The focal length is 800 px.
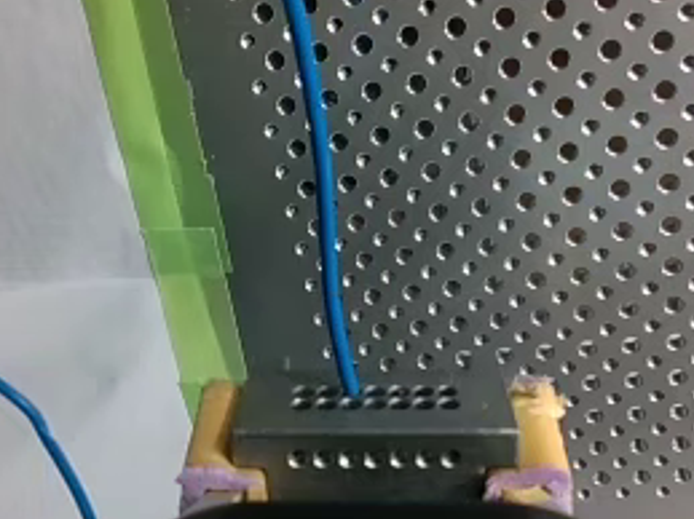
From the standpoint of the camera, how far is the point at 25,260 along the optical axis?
0.438 metres

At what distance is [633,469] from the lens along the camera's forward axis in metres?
0.413

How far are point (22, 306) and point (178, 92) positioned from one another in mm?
164

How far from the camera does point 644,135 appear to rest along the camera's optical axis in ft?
1.124

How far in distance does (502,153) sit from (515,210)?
28 millimetres

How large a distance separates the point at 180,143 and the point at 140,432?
18.2 centimetres

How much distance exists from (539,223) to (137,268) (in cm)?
20.5

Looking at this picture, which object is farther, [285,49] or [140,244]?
[140,244]

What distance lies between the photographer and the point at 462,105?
0.351 metres

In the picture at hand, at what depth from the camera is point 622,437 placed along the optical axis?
40.7 cm

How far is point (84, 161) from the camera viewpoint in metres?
0.403

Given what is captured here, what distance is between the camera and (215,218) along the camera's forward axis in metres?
0.398

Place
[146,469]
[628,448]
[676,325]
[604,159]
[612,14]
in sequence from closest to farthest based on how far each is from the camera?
[612,14] → [604,159] → [676,325] → [628,448] → [146,469]

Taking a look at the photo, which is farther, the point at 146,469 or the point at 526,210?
the point at 146,469

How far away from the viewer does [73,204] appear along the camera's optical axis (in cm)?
41.5

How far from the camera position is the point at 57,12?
373 mm

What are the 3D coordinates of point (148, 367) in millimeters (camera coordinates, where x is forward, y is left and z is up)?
(447, 110, -60)

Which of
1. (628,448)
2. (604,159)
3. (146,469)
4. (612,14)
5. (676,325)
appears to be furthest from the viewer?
(146,469)

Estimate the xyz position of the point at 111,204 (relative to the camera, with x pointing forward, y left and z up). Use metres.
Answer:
(0.409, 0.118, 0.027)

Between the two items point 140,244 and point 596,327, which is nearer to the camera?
point 596,327

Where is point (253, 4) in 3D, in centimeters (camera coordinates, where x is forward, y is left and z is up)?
(35.0, 4.0, 10.9)

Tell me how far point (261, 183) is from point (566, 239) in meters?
0.145

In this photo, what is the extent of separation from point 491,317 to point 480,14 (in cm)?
14.4
